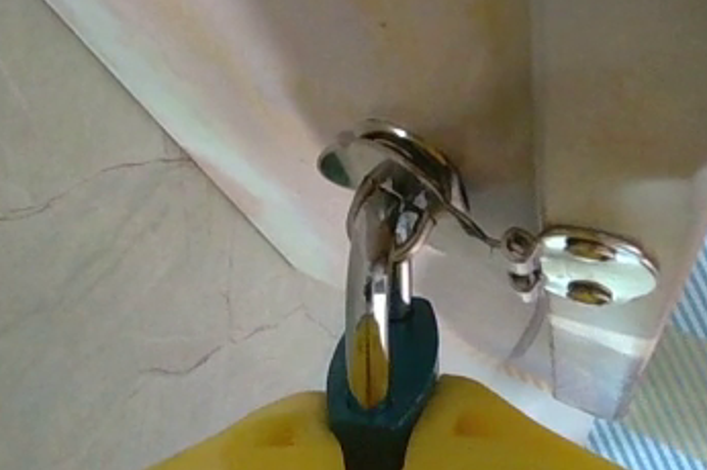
Tell me how the hand must move, in its own frame, to be at the small blue padlock seen at (x=389, y=360). Measure in inches. Positive means left and up and forward.
(-0.1, +0.6, -0.2)
Let me know the depth of the metal clasp plate seen at (x=589, y=258). Measure in inches.
3.0
Which side of the fingers is the metal clasp plate seen at (x=589, y=258) on, and how far over (inches)? Positive means left.
-0.8
Looking at the wrist camera feed, what's the up/down separation between the metal clasp plate seen at (x=589, y=258) and the gripper's pointing line (inches)? Use signs: + is up.
+1.1
